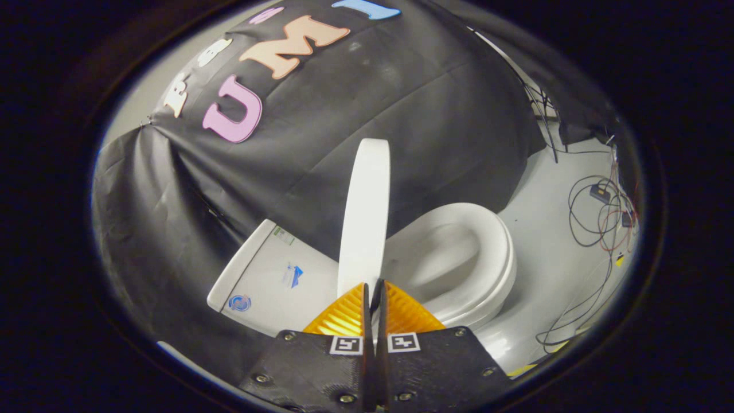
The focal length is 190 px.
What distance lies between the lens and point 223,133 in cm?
58.6

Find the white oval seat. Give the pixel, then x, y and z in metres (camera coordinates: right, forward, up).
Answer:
(464,258), at (0.203, 0.365, -0.111)

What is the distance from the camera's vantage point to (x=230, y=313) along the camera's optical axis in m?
0.240

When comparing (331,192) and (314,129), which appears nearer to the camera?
(314,129)

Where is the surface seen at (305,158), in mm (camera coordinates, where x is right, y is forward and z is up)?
(-255, 667, 246)

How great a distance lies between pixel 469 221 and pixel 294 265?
0.449 metres

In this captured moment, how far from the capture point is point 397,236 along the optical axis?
0.522m

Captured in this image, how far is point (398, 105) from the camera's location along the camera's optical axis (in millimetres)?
543

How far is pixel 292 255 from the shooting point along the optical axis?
1.580 feet

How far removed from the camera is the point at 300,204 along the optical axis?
2.552 feet

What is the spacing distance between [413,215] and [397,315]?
0.710 m

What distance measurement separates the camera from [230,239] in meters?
0.633

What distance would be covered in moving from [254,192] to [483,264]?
88.1 centimetres

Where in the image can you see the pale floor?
(550, 258)

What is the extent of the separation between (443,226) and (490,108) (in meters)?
0.573

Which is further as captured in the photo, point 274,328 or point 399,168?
point 399,168

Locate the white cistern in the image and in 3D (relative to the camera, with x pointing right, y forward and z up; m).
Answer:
[275, 281], at (-0.228, 0.378, -0.183)

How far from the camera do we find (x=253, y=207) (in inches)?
28.95

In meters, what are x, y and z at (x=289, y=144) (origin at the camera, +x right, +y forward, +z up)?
(-0.319, 0.637, 0.308)

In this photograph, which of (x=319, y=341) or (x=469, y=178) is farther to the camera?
(x=469, y=178)

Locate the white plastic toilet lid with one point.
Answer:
[365, 212]
